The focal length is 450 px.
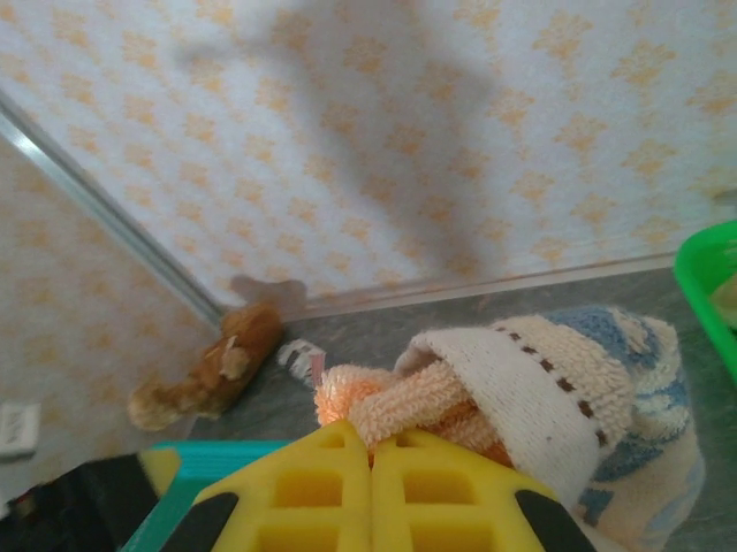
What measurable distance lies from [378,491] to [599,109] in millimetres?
585

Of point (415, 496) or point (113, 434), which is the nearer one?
point (415, 496)

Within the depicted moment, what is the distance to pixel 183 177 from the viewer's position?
0.752m

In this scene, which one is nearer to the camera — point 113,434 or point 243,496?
point 243,496

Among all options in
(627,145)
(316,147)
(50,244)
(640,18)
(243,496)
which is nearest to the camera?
(243,496)

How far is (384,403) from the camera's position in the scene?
82 mm

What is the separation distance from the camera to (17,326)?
68.4 centimetres

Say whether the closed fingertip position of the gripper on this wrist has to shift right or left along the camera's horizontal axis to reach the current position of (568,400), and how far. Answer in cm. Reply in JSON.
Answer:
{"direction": "right", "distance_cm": 3.4}

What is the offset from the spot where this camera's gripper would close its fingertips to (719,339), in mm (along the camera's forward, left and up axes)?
(347, -341, -32)

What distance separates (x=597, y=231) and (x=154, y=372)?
0.826 metres

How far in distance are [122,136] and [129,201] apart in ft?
0.495

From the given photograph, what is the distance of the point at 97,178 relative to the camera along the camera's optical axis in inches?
31.32

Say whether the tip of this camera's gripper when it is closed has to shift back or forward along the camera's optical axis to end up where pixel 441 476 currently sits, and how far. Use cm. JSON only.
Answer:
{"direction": "back", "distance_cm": 2.2}

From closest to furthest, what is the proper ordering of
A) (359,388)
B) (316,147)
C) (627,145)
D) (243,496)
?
(243,496)
(359,388)
(627,145)
(316,147)

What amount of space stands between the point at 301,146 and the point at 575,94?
0.369 m

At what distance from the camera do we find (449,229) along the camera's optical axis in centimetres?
71.5

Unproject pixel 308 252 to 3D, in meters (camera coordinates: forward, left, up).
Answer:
(0.825, 0.119, 0.036)

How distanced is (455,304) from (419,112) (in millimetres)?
326

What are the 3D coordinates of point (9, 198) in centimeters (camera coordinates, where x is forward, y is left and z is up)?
(70.4, 57.4, 11.7)

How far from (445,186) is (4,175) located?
0.689 m

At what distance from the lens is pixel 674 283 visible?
0.607 m

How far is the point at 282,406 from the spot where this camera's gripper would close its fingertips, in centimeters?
72.6

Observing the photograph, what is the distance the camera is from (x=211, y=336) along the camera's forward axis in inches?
39.89

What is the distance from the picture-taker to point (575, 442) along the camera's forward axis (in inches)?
3.01

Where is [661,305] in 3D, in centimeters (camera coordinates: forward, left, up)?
(59.4, -38.4, -4.4)

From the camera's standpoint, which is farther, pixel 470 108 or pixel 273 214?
pixel 273 214

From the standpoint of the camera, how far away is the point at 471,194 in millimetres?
658
